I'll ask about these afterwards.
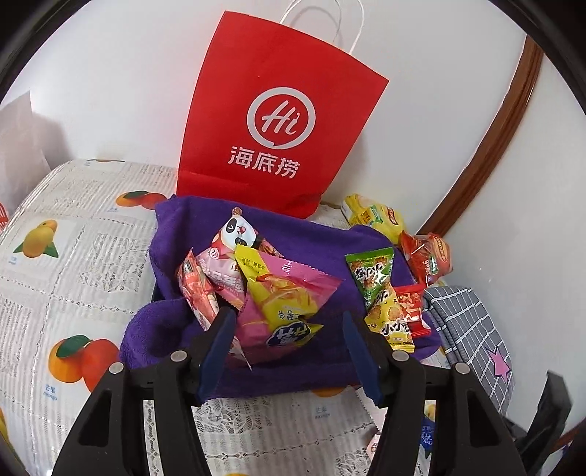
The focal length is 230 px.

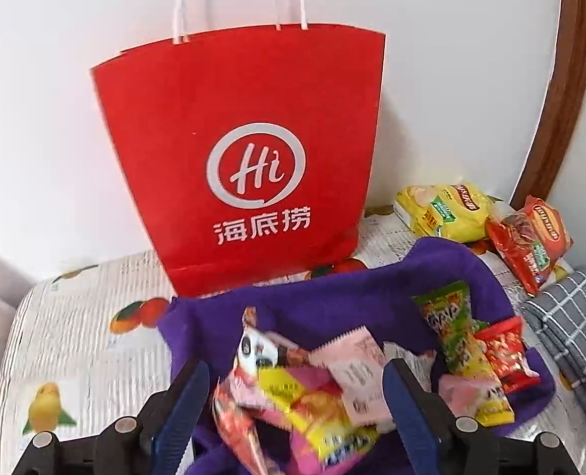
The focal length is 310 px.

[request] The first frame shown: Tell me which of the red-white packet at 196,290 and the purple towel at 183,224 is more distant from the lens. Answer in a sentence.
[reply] Of the red-white packet at 196,290 and the purple towel at 183,224, the more remote from the camera is the purple towel.
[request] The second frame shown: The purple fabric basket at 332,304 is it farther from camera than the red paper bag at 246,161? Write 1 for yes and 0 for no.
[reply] 1
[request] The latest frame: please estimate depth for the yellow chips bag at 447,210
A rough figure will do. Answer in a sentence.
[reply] From the look of it, the yellow chips bag at 447,210 is 389 millimetres from the camera.
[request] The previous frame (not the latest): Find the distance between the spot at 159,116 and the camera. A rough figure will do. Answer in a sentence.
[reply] From where the picture was taken, the spot at 159,116 is about 279 millimetres away.
